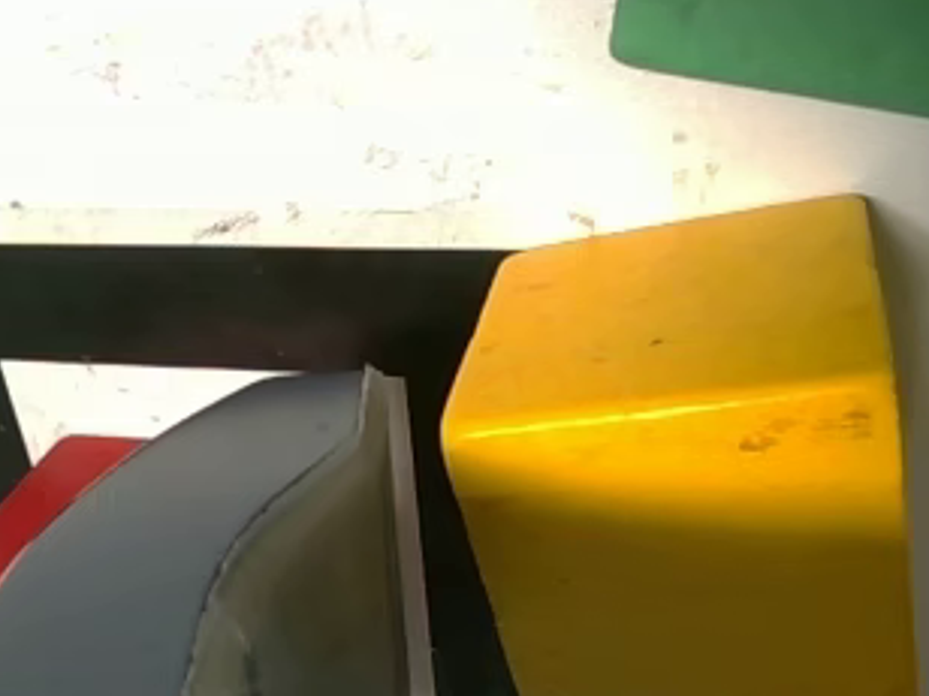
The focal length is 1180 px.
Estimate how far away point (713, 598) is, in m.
0.111
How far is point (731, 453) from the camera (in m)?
0.102
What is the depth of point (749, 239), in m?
0.124
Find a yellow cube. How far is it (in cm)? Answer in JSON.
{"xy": [674, 408], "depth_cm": 10.1}
